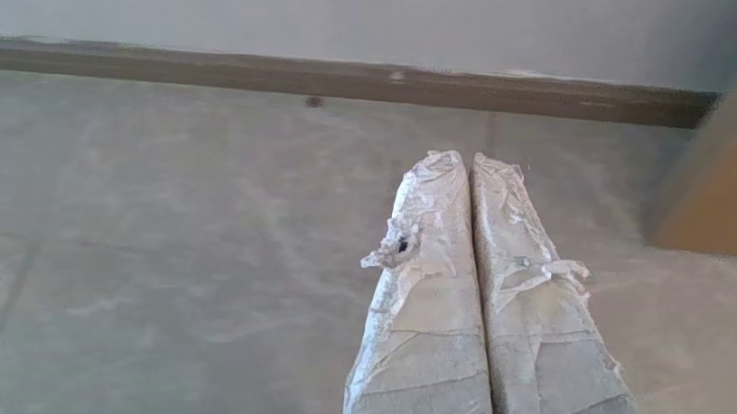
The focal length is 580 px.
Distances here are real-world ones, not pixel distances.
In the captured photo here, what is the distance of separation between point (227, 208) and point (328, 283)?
0.607 ft

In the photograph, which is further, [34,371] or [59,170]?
[59,170]

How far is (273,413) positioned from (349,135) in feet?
1.302

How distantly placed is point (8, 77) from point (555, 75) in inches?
33.52

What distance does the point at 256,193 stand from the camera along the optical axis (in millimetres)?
838

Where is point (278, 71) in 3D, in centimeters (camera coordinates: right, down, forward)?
(-13.1, -20.0, 87.9)

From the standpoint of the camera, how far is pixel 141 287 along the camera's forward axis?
78.8 cm

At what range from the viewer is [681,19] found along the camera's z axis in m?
0.674

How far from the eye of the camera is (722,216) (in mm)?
639

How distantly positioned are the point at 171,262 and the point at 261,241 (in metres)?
0.122

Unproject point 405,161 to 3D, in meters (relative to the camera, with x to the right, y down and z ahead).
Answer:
(0.055, -0.064, 0.838)

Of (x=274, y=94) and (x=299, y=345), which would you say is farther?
(x=274, y=94)

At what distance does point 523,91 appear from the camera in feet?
2.699

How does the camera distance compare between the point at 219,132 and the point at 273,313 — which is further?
the point at 219,132

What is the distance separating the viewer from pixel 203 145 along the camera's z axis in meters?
0.883

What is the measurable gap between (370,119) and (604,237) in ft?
1.231

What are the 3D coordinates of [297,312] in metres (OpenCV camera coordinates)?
(-0.088, 0.135, 0.754)

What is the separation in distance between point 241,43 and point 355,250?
1.126 feet

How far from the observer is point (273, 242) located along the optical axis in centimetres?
80.2

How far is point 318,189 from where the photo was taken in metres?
0.832

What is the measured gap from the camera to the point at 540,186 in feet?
2.629
